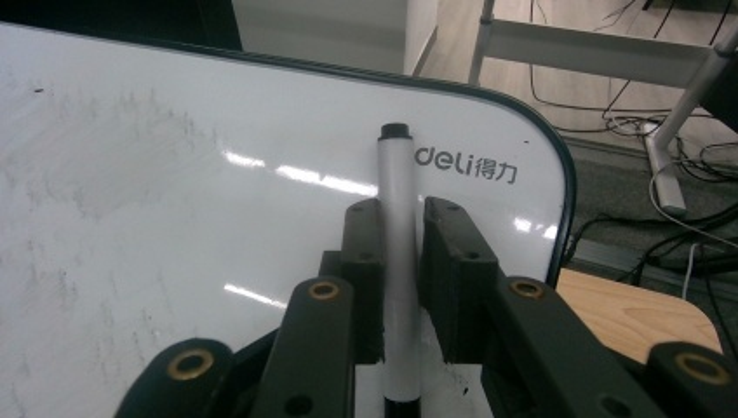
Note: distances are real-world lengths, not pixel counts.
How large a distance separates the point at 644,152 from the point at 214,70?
178.9 centimetres

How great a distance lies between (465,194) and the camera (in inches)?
4.37

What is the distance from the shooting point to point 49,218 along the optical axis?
140 millimetres

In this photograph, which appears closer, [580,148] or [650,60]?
[650,60]

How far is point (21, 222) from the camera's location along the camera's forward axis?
14.3 centimetres

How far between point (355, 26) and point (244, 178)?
1.474 m

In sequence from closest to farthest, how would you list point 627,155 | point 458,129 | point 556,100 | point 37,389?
point 458,129 < point 37,389 < point 627,155 < point 556,100

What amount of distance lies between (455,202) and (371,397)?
0.187 feet

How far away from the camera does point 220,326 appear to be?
12.3 cm

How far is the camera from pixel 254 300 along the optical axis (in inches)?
4.77

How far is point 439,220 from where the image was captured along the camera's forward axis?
8.7 centimetres

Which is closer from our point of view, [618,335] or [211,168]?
[211,168]

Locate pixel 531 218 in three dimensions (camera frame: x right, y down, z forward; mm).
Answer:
(46, 3, 107)

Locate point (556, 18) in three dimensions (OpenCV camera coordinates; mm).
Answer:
(1035, -1049, 2071)

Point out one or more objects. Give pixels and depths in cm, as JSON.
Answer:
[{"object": "wooden board", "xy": [627, 314], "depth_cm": 32.2}, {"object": "whiteboard", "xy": [174, 175], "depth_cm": 13.1}, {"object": "white marker", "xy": [395, 175], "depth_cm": 9.1}]

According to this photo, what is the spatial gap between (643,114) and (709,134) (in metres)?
0.246

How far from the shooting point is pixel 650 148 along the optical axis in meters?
1.453

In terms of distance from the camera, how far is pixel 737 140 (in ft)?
4.996
